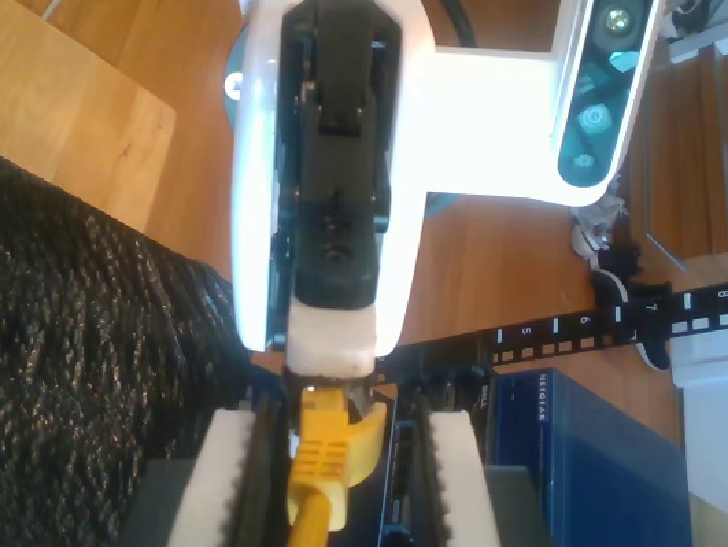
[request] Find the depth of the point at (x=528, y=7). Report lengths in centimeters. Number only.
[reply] 322.4
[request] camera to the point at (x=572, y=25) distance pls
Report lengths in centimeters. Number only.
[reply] 24.3
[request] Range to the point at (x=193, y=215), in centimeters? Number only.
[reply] 181.2
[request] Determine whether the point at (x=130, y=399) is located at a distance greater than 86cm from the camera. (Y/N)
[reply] N.
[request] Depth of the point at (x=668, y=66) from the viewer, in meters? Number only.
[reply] 3.588
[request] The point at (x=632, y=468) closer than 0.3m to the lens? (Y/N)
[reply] N.
